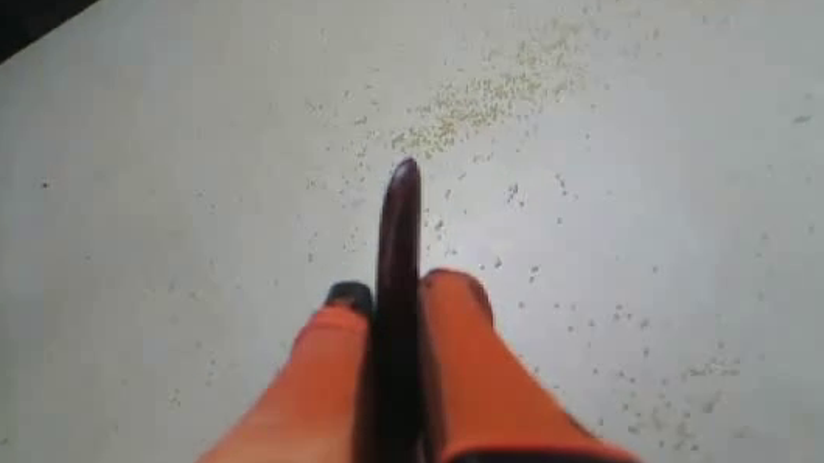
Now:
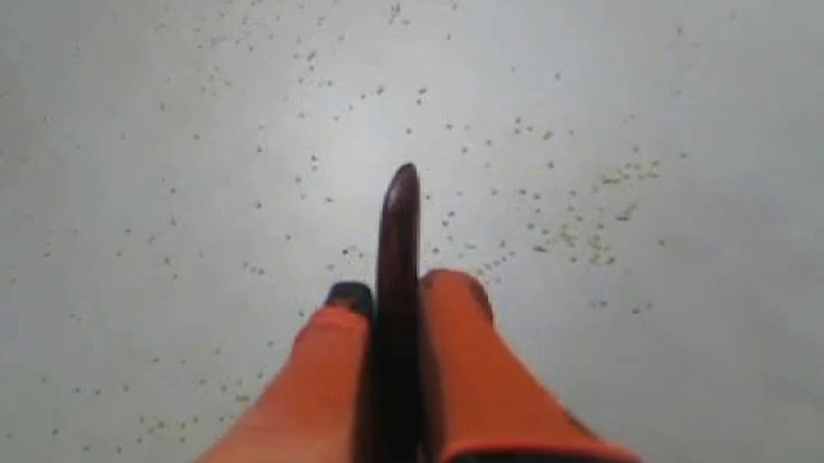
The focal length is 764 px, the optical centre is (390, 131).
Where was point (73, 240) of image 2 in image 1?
[232, 370]
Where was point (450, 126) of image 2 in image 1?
[559, 301]
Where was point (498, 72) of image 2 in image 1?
[604, 255]
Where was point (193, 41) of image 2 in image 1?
[338, 200]
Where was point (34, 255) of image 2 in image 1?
[199, 381]
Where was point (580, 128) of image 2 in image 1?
[677, 315]
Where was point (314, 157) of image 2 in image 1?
hidden
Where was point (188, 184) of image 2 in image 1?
hidden
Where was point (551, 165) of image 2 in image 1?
[650, 347]
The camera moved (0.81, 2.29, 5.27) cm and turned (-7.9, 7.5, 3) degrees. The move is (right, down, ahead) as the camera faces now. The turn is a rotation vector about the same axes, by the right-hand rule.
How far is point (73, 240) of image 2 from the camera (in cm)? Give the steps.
In image 1: (232, 370)
Lens distortion: small
With the camera's turn undone = (232, 370) rotated by (7.9, -7.5, -3) degrees = (142, 275)
Shift in x = 142 - 73 = 69 px
Pixels from centre = 142 - 390 = -248 px
Depth = (focal length * move right - pixels from centre * move ahead) / shift = (764 * 0.81 - (-248) * 5.27) / 69 = (618.84 - (-1306.96)) / 69 = 1925.8 / 69 = 27.9 cm
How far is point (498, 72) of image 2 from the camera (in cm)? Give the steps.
In image 1: (604, 255)
Lens distortion: small
With the camera's turn undone = (604, 255) rotated by (7.9, -7.5, -3) degrees = (501, 138)
Shift in y = 138 - 72 = 66 px
Pixels from centre = 138 - 131 = 7 px
Depth = (focal length * move down - pixels from centre * move ahead) / shift = (764 * 2.29 - 7 * 5.27) / 66 = (1749.56 - 36.89) / 66 = 1712.67 / 66 = 25.9 cm
